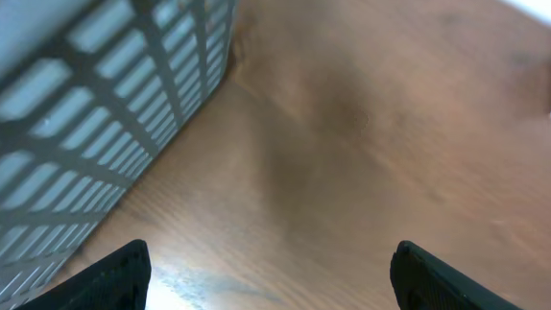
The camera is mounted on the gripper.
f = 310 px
<question>camera to the point at (58,24) distance pls</question>
<answer>approx. 0.098 metres</answer>
<question>In this photo, does the point at (11,241) lie less than 0.3 metres from the point the shot was taken from?</question>
<answer>yes</answer>
<question>Find the depth of the point at (280,16).</question>
<answer>approx. 0.403 metres</answer>
<question>Relative to the camera, is the point at (269,43) nearer than the point at (14,210)?</question>
<answer>no</answer>
<question>Estimate the extra distance from the camera to the point at (274,91) compared with the point at (410,268).</question>
<answer>approx. 0.290 metres</answer>
<question>In the actual world, the point at (11,241) is how far from the point at (58,24)?</question>
<answer>approx. 0.125 metres</answer>
